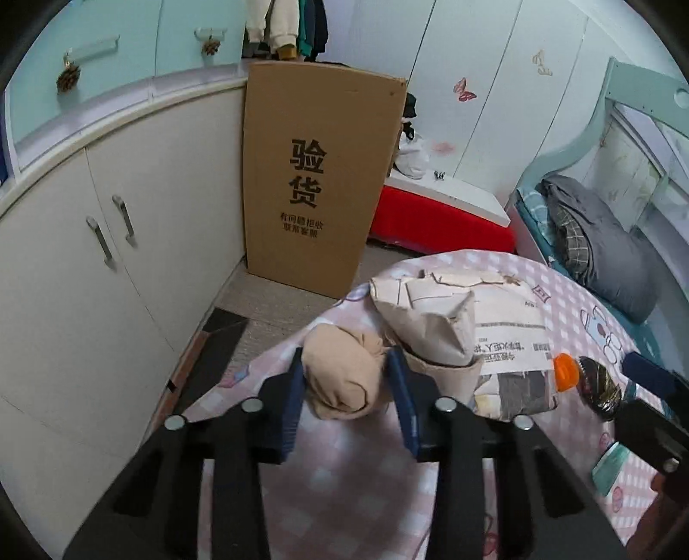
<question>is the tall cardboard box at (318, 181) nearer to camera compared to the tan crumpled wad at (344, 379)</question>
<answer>Nope.</answer>
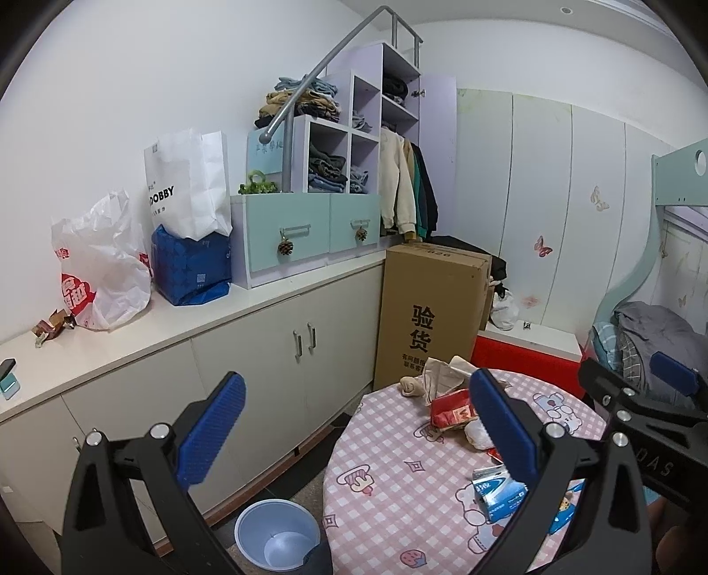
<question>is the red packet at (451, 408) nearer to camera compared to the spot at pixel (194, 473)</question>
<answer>Nope.</answer>
